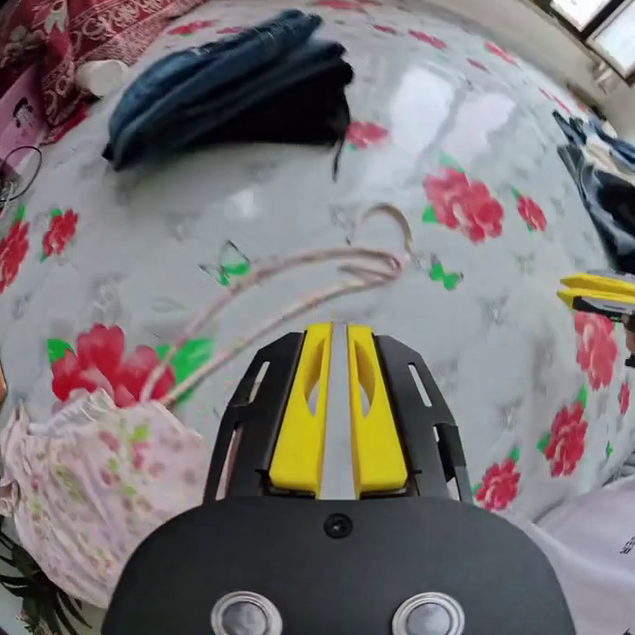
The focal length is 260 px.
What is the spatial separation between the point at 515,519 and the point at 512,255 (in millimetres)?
458

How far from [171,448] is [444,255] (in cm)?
41.2

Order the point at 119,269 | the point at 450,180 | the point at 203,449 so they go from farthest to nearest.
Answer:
the point at 450,180 → the point at 119,269 → the point at 203,449

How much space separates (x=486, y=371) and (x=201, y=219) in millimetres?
447

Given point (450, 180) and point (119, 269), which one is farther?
point (450, 180)

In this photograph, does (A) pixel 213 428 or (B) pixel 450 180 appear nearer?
(A) pixel 213 428

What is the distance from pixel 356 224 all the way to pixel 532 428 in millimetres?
419

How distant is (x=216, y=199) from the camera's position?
32.8cm

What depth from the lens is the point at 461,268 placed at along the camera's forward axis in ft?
1.11

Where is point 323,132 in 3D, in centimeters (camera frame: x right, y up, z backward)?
(0.4, 29.2, -35.0)

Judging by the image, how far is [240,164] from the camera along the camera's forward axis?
1.128 ft

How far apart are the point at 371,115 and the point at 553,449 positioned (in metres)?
0.70

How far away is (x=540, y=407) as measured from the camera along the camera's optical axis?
30.1 centimetres

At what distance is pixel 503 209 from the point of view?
37.5 cm

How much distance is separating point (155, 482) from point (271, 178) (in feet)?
1.30

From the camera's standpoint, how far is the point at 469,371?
30.7cm

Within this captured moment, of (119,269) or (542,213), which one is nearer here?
(119,269)

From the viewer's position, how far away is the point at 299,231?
1.075 ft

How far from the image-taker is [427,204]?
358 mm

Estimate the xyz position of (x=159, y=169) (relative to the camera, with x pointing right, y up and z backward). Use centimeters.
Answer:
(-25.8, 23.6, -33.3)

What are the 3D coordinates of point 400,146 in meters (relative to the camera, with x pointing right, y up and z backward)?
(0.139, 0.303, -0.382)

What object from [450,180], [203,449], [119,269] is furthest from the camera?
[450,180]

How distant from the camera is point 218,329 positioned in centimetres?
29.3
